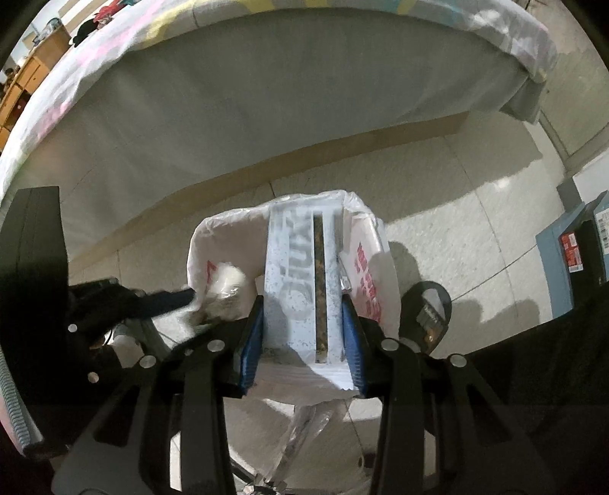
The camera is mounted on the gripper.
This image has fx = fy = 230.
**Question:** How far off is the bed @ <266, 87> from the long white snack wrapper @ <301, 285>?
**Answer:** Taking depth into account, the long white snack wrapper @ <301, 285> and the bed @ <266, 87> are 195 mm apart.

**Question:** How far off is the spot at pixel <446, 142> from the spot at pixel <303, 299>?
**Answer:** Taking depth into account, the spot at pixel <303, 299> and the spot at pixel <446, 142> are 636 mm apart.

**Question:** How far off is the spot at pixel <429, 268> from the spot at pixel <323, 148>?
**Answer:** Taking depth into account, the spot at pixel <323, 148> and the spot at pixel <429, 268> are 336 mm apart.

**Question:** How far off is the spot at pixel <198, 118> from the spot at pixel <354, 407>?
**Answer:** Taking depth into account, the spot at pixel <354, 407> and the spot at pixel <198, 118> are 559 mm apart.

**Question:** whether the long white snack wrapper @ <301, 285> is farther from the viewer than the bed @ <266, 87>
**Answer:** nope

